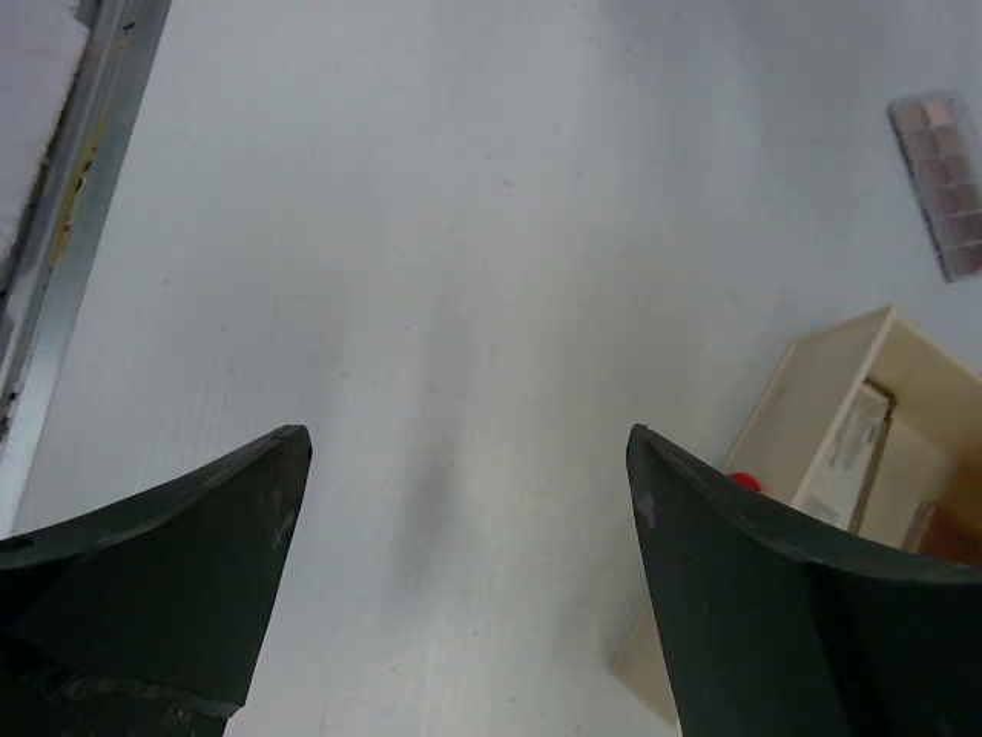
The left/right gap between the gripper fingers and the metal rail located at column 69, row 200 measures 0.212 meters to the left.
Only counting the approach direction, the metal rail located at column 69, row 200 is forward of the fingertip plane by 0.181 meters.
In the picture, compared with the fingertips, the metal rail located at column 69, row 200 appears higher.
